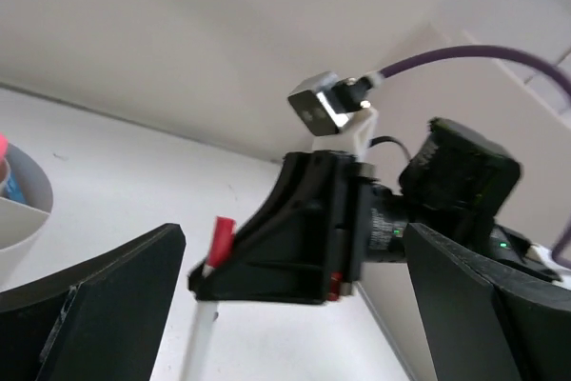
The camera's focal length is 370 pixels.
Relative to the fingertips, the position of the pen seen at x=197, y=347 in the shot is lower.
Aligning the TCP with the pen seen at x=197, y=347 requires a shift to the left.
